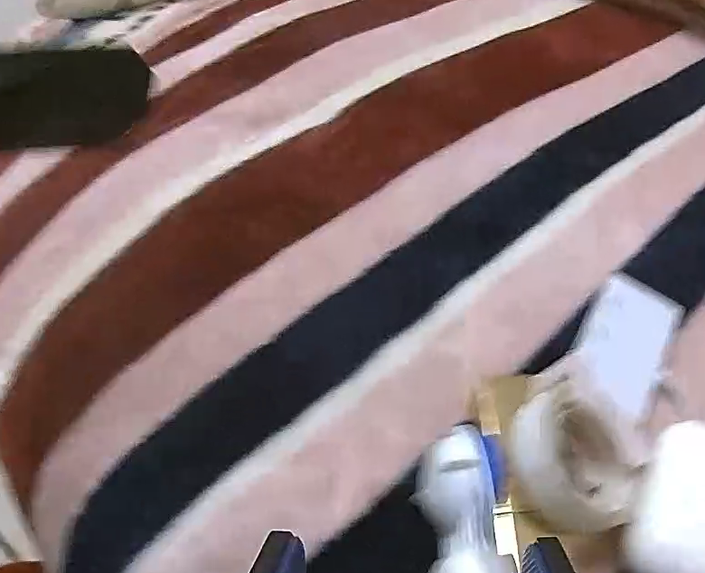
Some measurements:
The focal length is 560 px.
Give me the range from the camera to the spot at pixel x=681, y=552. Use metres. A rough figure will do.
~0.11 metres
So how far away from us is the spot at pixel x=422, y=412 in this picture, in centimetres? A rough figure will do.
~17 centimetres
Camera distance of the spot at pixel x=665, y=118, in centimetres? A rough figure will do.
~26 centimetres
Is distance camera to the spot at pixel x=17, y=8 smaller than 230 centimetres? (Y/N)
Y
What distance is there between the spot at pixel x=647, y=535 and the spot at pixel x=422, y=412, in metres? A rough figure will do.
~0.08 metres
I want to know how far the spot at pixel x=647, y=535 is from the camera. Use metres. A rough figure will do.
~0.12 metres
